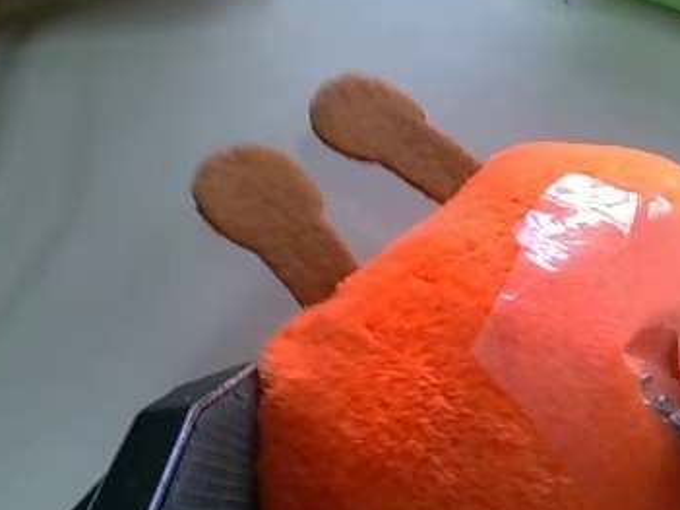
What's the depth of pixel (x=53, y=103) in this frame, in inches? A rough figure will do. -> The camera is 6 inches from pixel (x=53, y=103).
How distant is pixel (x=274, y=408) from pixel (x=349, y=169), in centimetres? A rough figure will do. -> They're about 7 centimetres apart.
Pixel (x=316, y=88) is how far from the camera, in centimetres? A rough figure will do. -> Approximately 17 centimetres.
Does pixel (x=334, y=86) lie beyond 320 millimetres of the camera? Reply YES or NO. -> NO
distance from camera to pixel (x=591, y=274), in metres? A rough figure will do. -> It's 0.10 metres away.
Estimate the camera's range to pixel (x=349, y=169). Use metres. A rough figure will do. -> I'd estimate 0.15 metres.
